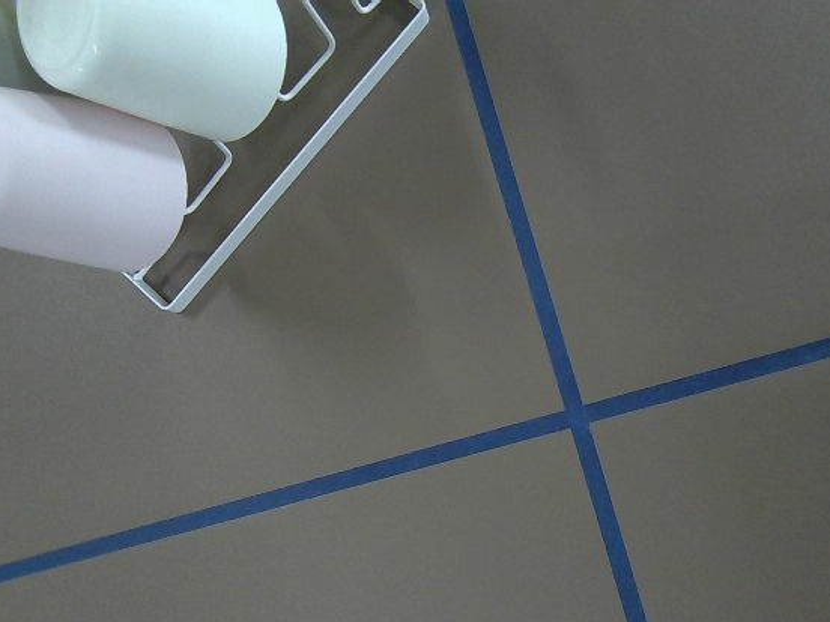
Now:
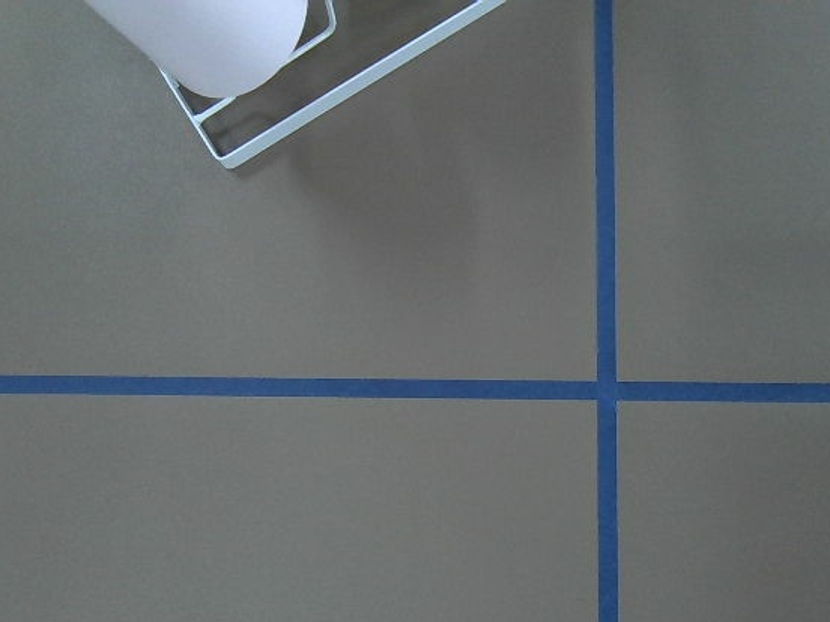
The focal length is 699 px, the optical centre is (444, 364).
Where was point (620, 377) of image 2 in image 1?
[585, 400]
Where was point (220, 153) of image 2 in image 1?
[166, 301]
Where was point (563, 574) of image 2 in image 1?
[586, 601]
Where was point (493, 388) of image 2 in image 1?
[471, 443]
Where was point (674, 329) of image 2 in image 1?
[624, 340]
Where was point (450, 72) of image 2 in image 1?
[348, 162]
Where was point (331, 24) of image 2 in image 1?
[227, 156]
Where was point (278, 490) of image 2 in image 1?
[305, 592]
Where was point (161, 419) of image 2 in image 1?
[184, 556]
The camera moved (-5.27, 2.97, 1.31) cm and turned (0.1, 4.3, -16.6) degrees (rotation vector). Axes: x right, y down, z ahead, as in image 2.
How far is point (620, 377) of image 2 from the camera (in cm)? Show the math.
In image 1: (585, 400)
Lens distortion: small
Corrected for the turn = (585, 400) rotated by (-0.1, -4.3, 16.6) degrees = (516, 432)
Shift in x = 516 - 620 = -104 px
Pixels from centre = 516 - 444 = 72 px
Depth = (focal length * move right - pixels from centre * move ahead) / shift = (699 * (-5.27) - 72 * 1.31) / (-104) = (-3683.73 - 94.32) / (-104) = -3778.05 / (-104) = 36.3 cm
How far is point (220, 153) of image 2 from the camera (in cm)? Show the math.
In image 1: (166, 301)
Lens distortion: small
Corrected for the turn = (166, 301) rotated by (-0.1, -4.3, 16.6) degrees = (135, 213)
Shift in x = 135 - 220 = -85 px
Pixels from centre = 135 - 444 = -309 px
Depth = (focal length * move right - pixels from centre * move ahead) / shift = (699 * (-5.27) - (-309) * 1.31) / (-85) = (-3683.73 - (-404.79)) / (-85) = -3278.94 / (-85) = 38.6 cm
